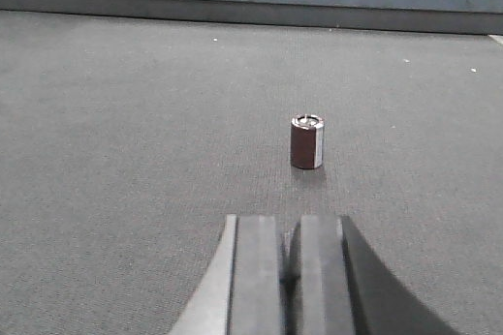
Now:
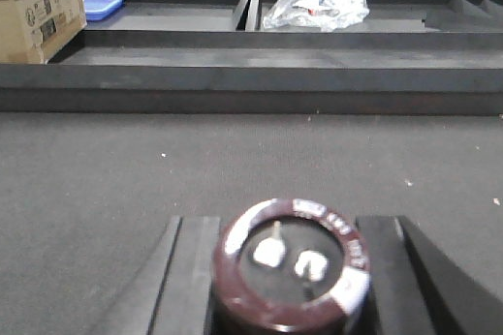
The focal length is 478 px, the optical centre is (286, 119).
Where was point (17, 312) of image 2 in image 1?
[121, 93]
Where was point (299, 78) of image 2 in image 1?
out of view
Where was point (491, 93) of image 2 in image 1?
[481, 16]
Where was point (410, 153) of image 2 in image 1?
[410, 47]
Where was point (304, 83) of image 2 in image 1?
[327, 1]
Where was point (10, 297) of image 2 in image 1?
[114, 88]
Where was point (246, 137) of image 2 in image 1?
[279, 35]
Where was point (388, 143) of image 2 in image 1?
[392, 43]
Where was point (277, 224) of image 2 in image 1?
moved
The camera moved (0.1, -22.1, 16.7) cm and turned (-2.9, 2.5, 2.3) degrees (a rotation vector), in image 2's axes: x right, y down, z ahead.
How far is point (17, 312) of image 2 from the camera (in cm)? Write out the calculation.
In image 1: (121, 93)
Lens distortion: small
Corrected for the turn = (121, 93) rotated by (2.9, -2.5, -2.3) degrees = (95, 75)
Parallax in y = 75 − 312 = -237 px
Pixels from centre = 75 − 119 = -44 px
Depth = (focal length × move down − pixels from centre × move ahead) / parallax = (478 × (-22.1) − (-44) × 16.7) / (-237) = (-10563.8 − (-734.8)) / (-237) = -9829 / (-237) = 41.5 cm
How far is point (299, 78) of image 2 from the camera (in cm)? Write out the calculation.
In image 1: out of view, so can't triangulate
Estimated depth ≈ 74.0 cm
